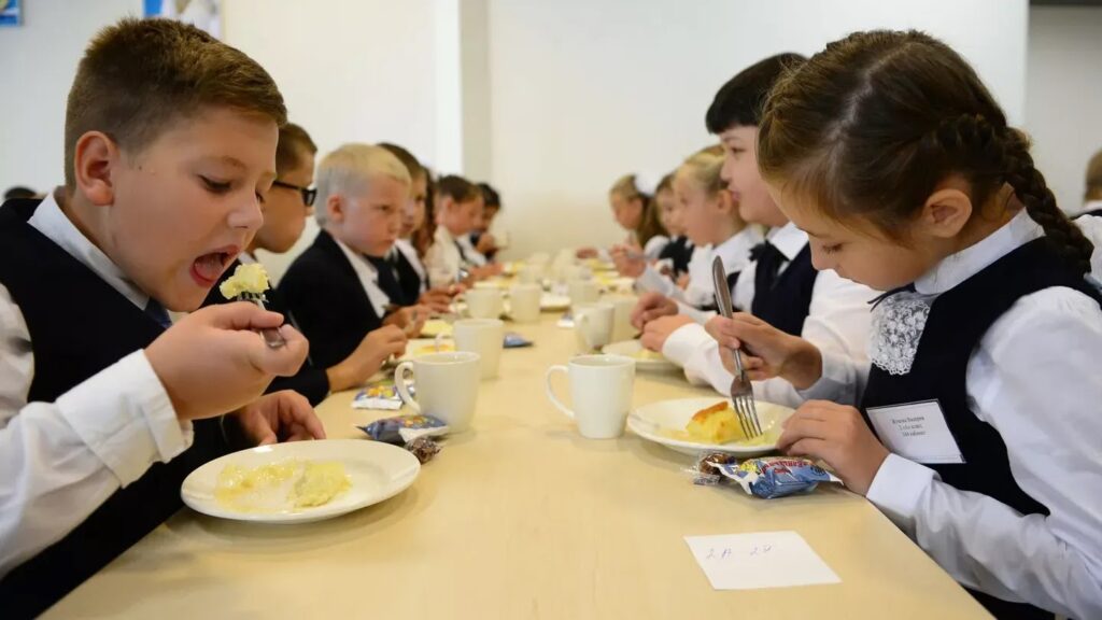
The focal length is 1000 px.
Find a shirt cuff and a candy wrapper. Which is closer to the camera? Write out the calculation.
Shirt cuff: at (126, 418), depth ≈ 66.1 cm
Candy wrapper: at (776, 476), depth ≈ 79.1 cm
Comparison: 66.1 < 79.1
Closer: shirt cuff
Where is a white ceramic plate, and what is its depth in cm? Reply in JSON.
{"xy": [354, 454], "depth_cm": 86.3}
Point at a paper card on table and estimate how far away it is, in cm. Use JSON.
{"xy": [760, 561], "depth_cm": 68.5}
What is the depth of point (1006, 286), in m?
0.808
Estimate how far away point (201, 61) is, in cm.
83.0
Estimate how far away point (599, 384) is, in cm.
94.3
